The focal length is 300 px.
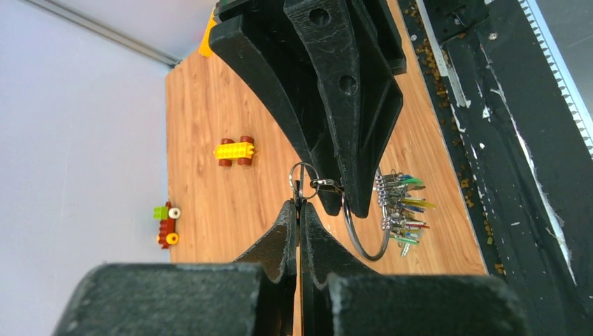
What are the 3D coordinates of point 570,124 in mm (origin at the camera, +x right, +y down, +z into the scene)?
(308, -53, 343)

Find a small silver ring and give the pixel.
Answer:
[301,178]

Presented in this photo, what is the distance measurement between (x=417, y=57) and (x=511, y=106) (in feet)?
0.519

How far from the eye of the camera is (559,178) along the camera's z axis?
34.1cm

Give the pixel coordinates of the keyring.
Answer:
[366,245]

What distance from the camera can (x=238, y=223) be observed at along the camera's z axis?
2.131 ft

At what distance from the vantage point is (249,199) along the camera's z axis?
64.1 cm

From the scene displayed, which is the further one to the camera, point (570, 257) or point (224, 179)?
point (224, 179)

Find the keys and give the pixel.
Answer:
(401, 207)

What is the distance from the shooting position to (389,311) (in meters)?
0.031

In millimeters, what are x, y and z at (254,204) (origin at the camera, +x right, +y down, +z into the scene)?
(-99, 69, 629)

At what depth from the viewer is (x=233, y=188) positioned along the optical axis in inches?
26.57

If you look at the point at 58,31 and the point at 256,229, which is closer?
the point at 256,229

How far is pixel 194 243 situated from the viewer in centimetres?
72.9

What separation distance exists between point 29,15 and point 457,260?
3.335 ft

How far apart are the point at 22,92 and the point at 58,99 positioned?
0.061 metres

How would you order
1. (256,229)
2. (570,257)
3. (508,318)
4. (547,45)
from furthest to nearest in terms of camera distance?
1. (256,229)
2. (547,45)
3. (570,257)
4. (508,318)

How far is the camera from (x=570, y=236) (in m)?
0.328

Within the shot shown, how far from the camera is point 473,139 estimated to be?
407 mm

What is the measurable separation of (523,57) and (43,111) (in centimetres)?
90.6
